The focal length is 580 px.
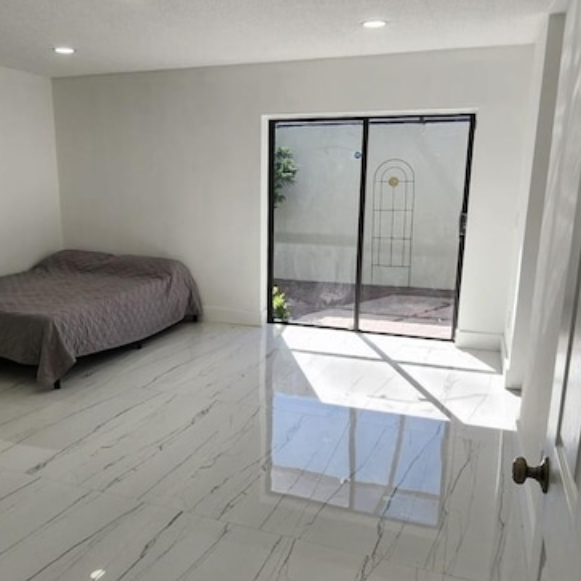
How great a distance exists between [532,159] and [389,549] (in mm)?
2649

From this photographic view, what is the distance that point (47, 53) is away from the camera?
14.8ft

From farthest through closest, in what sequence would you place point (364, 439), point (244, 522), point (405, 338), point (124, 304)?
point (405, 338) → point (124, 304) → point (364, 439) → point (244, 522)

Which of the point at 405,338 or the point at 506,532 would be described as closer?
the point at 506,532

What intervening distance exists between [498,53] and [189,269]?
322cm

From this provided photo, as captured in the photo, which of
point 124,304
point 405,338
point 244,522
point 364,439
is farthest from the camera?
point 405,338

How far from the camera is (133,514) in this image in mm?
2447

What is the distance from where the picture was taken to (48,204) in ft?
19.0

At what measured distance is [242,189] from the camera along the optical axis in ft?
17.6

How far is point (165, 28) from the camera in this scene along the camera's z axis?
3.76 meters

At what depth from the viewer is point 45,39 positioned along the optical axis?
4.01 m

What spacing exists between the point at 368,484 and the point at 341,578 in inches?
27.6

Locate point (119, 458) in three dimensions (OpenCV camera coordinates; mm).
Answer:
(-897, 876, 2934)

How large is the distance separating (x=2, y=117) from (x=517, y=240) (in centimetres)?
451

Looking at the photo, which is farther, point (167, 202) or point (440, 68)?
point (167, 202)

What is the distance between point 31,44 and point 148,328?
7.67 ft

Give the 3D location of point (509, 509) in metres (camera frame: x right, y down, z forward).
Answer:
(0.96, 0.97, 2.61)

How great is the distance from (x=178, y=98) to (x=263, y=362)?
266 cm

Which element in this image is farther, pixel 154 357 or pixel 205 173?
pixel 205 173

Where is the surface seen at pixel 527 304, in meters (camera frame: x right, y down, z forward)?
(1.53, 0.10, 3.89)

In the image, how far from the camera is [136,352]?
186 inches

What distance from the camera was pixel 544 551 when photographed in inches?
43.9

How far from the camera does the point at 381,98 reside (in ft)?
16.1
